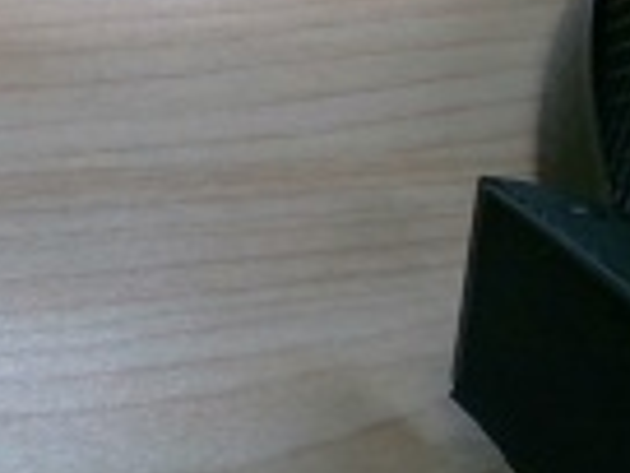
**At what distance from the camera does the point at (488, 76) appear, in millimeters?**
I'd estimate 147 mm.

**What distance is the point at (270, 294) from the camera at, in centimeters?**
Close to 12.1 cm.

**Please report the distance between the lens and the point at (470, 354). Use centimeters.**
I'd say 10.7 cm.

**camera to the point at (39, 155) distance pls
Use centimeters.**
About 12.1 cm from the camera.

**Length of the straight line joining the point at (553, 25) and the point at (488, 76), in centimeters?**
roughly 1.5 cm

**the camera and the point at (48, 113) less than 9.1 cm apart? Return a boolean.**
False

